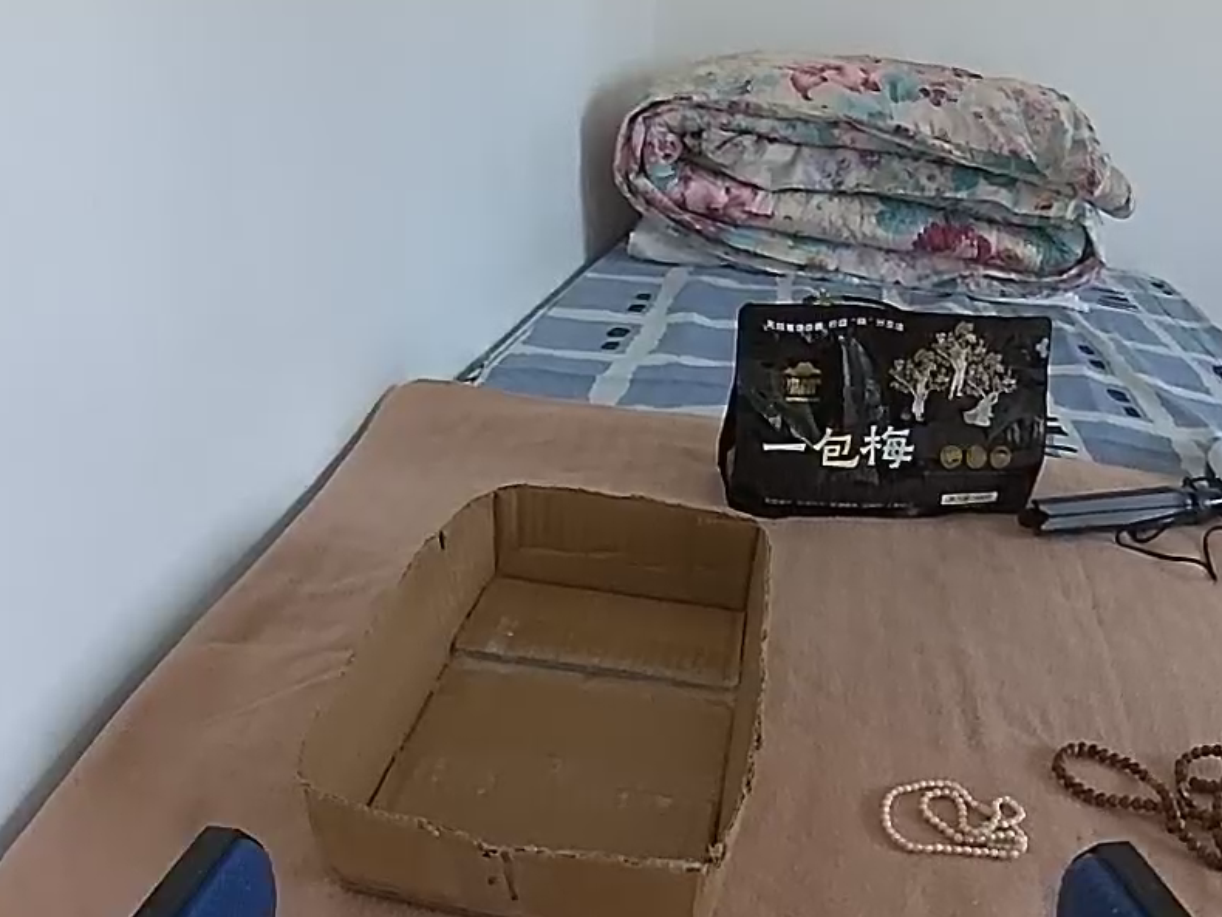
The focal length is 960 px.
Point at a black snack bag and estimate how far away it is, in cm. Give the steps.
Pixel: (863, 409)
Edge pixels: (884, 306), (884, 514)
Size in the image = 514 - 306 = 208 px
Real size ≈ 14.8 cm
Distance from the camera = focal length * real size / size in the image = 960 * 14.8 / 208 = 68.3 cm
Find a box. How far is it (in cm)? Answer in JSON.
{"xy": [537, 738], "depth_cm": 45.7}
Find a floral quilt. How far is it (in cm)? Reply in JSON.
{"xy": [888, 172], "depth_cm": 123.4}
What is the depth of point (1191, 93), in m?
1.45
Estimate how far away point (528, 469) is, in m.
0.71
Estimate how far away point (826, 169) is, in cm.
124.6
